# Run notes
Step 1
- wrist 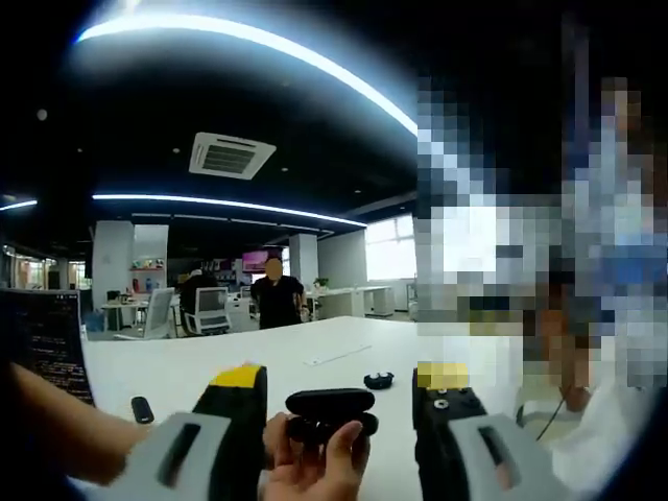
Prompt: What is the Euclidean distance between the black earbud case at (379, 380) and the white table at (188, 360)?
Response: About 2.2 feet apart.

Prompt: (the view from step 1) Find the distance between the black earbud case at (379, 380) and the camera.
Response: Looks like 1.6 feet.

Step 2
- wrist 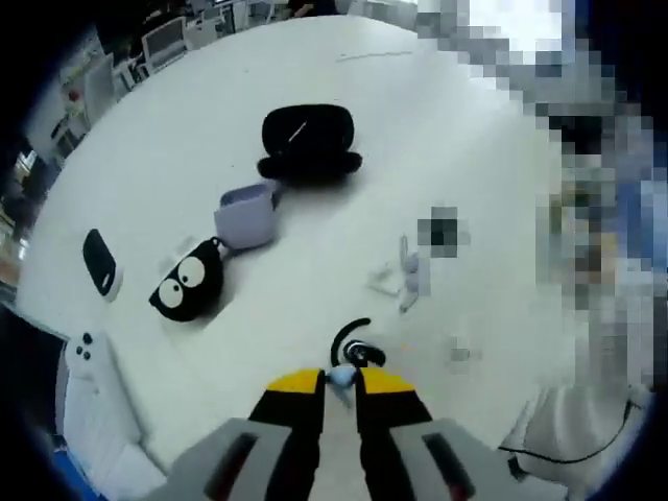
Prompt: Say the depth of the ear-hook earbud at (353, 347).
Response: It's roughly 0.5 feet from the lens.

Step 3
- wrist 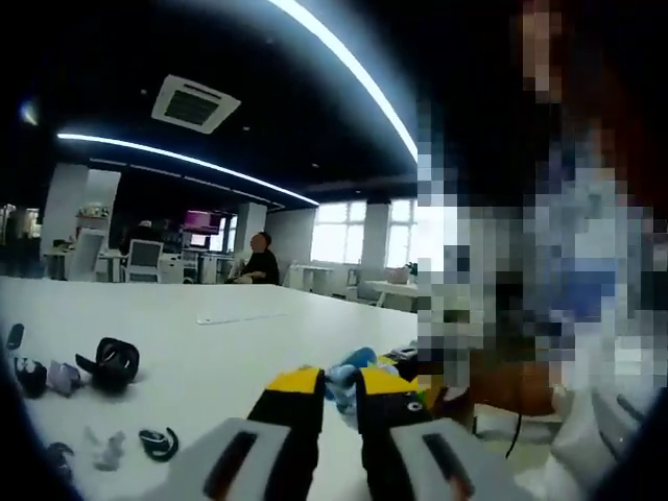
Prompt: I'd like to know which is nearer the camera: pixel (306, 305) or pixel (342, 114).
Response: Pixel (306, 305) sits closer.

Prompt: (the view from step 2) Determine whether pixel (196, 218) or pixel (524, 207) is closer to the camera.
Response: That's pixel (196, 218).

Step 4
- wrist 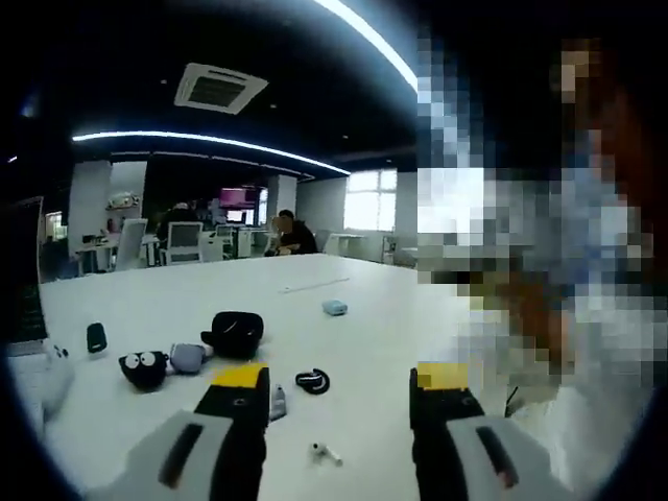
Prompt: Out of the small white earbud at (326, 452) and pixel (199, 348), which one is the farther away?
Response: The more distant is pixel (199, 348).

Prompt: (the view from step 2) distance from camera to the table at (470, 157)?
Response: It's roughly 0.8 feet from the lens.

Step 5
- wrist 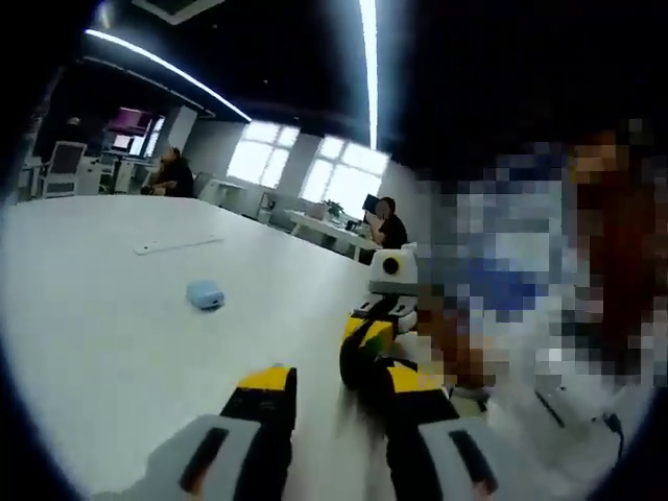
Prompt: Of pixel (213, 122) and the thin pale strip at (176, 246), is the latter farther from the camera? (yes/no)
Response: No.

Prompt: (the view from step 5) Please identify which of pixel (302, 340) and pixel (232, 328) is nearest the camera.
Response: It looks like pixel (232, 328) is nearer.

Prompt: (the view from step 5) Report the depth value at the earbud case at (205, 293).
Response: Close to 0.9 feet.

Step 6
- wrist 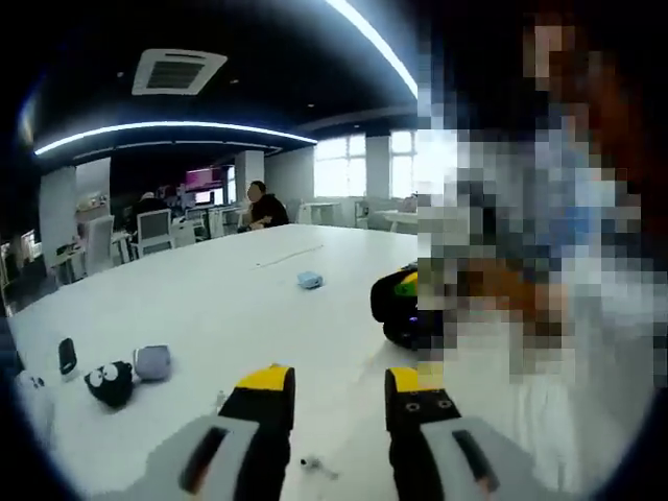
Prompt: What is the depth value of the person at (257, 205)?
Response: Looks like 8.5 feet.

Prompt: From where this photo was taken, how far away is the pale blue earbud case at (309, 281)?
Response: 1.4 feet.

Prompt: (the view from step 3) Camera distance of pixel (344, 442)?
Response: The camera is 0.6 feet from pixel (344, 442).

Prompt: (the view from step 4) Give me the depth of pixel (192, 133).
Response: Around 8.6 feet.

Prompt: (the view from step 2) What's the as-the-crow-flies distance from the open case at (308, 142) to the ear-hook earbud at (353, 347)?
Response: Estimated: 0.6 feet.

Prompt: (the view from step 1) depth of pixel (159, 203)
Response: The camera is 10.8 feet from pixel (159, 203).

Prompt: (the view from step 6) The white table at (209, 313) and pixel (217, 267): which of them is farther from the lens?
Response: Pixel (217, 267).

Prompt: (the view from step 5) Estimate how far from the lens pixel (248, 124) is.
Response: It's roughly 13.7 feet from the lens.

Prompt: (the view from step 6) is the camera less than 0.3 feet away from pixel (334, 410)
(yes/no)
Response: No.

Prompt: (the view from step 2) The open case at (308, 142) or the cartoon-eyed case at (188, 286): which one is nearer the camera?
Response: The cartoon-eyed case.

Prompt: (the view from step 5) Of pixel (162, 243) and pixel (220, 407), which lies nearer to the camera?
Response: Going with pixel (220, 407).

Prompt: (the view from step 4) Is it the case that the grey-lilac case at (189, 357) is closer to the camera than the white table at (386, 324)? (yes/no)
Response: Yes.

